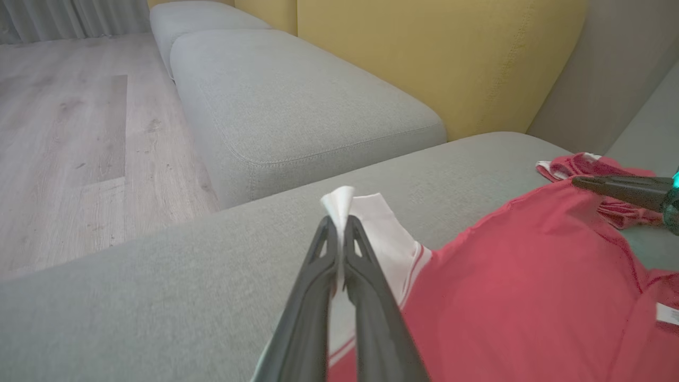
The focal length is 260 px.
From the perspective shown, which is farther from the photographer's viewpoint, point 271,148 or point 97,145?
point 97,145

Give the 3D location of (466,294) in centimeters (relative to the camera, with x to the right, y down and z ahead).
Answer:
(11.8, 8.6, 23.8)

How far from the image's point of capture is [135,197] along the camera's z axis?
2.732 feet

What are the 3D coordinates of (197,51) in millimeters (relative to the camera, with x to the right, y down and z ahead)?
(-489, -520, 875)

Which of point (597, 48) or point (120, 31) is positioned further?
point (120, 31)

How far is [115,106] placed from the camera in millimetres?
1285

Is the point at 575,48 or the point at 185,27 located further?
the point at 185,27

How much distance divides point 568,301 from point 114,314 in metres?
0.408

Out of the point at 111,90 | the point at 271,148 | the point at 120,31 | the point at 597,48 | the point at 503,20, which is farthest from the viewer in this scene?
the point at 120,31

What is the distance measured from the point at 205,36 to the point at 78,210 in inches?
30.55

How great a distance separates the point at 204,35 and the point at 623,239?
4.434ft

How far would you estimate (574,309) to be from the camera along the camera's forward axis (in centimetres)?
23.2

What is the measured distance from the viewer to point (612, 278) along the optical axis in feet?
0.860

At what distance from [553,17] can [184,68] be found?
1.041 meters

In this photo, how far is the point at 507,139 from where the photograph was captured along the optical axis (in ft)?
1.792

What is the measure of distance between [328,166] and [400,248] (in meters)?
0.348

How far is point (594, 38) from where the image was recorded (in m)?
0.624

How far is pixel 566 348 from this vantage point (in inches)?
8.05

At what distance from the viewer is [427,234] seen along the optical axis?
290mm

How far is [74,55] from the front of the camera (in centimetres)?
187.3

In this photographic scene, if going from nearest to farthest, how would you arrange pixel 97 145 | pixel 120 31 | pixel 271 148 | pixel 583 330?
pixel 583 330
pixel 271 148
pixel 97 145
pixel 120 31

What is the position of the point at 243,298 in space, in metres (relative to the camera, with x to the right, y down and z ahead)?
(-0.083, 0.084, 0.223)

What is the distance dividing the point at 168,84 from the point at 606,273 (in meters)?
1.998
